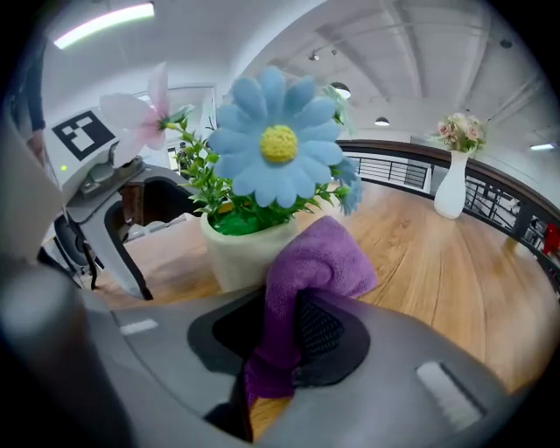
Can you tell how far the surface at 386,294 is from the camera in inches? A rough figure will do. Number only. 5
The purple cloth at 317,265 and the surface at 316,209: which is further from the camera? surface at 316,209
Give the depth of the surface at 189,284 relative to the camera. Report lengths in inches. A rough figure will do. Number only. 6
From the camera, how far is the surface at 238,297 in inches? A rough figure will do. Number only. 3
